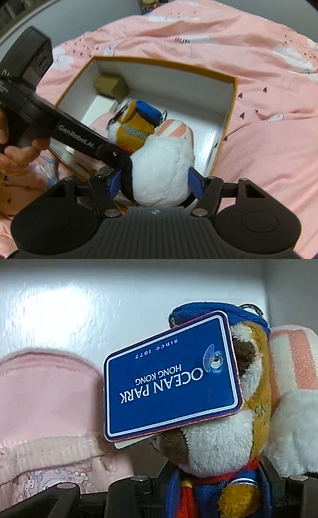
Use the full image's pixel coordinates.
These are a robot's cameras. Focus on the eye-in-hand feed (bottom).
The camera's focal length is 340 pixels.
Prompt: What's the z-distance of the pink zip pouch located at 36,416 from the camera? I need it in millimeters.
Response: 151

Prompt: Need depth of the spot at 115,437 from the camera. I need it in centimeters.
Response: 12.6

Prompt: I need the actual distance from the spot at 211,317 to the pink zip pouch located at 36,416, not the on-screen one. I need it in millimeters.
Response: 92

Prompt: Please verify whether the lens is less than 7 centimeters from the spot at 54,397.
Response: nope

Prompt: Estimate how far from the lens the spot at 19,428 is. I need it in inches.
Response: 5.8

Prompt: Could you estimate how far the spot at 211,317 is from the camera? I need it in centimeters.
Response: 11.5

